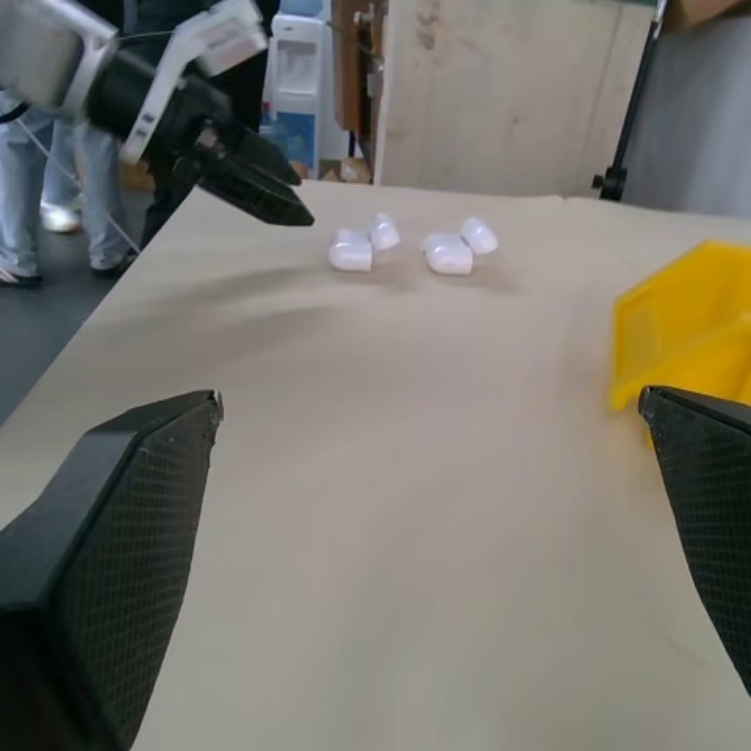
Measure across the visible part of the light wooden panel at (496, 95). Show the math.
Real size ≈ 41.1 cm
Endpoints: (381, 93), (630, 99)
Size in pixels = √((630 − 381)² + (99 − 93)²) = 249 px
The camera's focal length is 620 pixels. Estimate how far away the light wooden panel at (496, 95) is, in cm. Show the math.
Depth = focal length × real size / size in pixels = 620 × 41.1 / 249 = 102.3 cm
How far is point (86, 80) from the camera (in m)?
0.33
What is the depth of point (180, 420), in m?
0.09
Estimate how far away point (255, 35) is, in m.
0.35
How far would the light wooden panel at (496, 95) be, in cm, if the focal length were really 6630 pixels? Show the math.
Depth = focal length × real size / size in pixels = 6630 × 41.1 / 249 = 1094.3 cm
